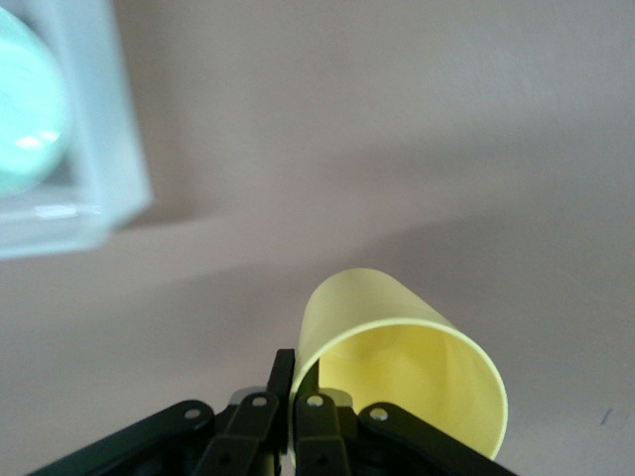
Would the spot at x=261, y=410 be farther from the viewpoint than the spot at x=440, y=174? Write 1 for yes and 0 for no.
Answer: 0
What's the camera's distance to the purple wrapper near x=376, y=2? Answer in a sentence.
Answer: I can't tell, because I don't see any purple wrapper.
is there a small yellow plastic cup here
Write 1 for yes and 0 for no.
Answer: 1
